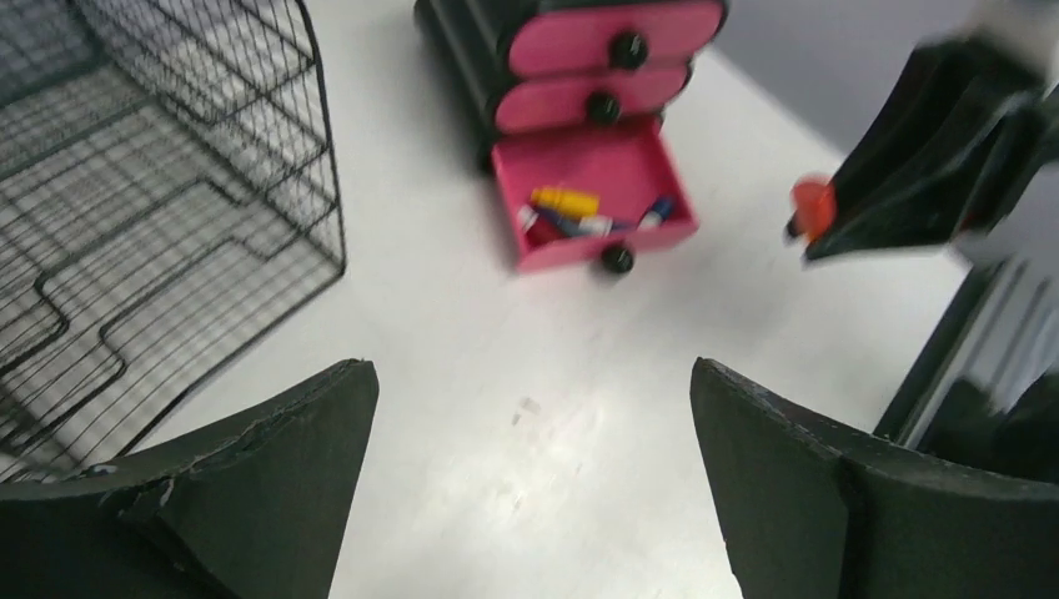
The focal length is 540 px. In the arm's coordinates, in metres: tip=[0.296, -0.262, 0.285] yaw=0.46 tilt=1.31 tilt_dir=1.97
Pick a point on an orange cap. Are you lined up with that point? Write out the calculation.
Orange cap: pixel (814, 190)
Going straight down, the gripper lands at: (443, 481)
Offset right in the image ≈ 0.186 m
Offset up in the image ≈ 0.148 m
Image right, in the arm's axes = (cos(yaw), sin(yaw)) = (cos(0.46), sin(0.46)) = (0.896, 0.444)
Image up, in the arm's axes = (-sin(yaw), cos(yaw)) = (-0.444, 0.896)
Move = offset right · image right + offset up · image up = 0.186 · (0.896, 0.444) + 0.148 · (-0.444, 0.896) = (0.101, 0.215) m
Goal = tip + move = (0.296, -0.262) + (0.101, 0.215) = (0.397, -0.047) m
Distance to move = √(0.101² + 0.215²) = 0.238 m
Lined up (within 0.02 m)? 0.238 ≥ 0.02, so no
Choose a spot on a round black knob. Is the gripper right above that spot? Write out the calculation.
Round black knob: pixel (630, 44)
Going straight down, the gripper lands at: (443, 481)
Offset right in the image ≈ 0.097 m
Offset up in the image ≈ 0.289 m
Image right, in the arm's axes = (cos(yaw), sin(yaw)) = (cos(0.46), sin(0.46)) = (0.896, 0.444)
Image up, in the arm's axes = (-sin(yaw), cos(yaw)) = (-0.444, 0.896)
Move = offset right · image right + offset up · image up = 0.097 · (0.896, 0.444) + 0.289 · (-0.444, 0.896) = (-0.041, 0.302) m
Goal = tip + move = (0.296, -0.262) + (-0.041, 0.302) = (0.255, 0.040) m
Distance to move = √((-0.041)² + 0.302²) = 0.305 m
Lined up (within 0.02 m)? 0.305 ≥ 0.02, so no
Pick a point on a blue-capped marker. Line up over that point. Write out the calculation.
Blue-capped marker: pixel (656, 215)
Going straight down, the gripper lands at: (443, 481)
Offset right in the image ≈ 0.174 m
Offset up in the image ≈ 0.239 m
Image right, in the arm's axes = (cos(yaw), sin(yaw)) = (cos(0.46), sin(0.46)) = (0.896, 0.444)
Image up, in the arm's axes = (-sin(yaw), cos(yaw)) = (-0.444, 0.896)
Move = offset right · image right + offset up · image up = 0.174 · (0.896, 0.444) + 0.239 · (-0.444, 0.896) = (0.050, 0.291) m
Goal = tip + move = (0.296, -0.262) + (0.050, 0.291) = (0.346, 0.029) m
Distance to move = √(0.050² + 0.291²) = 0.295 m
Already lined up (within 0.02 m)? 0.295 ≥ 0.02, so no
